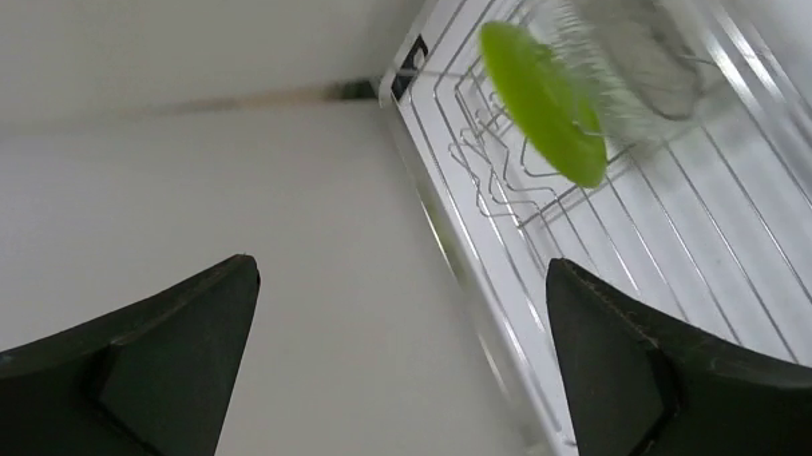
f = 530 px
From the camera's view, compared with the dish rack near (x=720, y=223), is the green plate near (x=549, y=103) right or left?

left

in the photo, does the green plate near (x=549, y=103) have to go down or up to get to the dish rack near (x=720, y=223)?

down

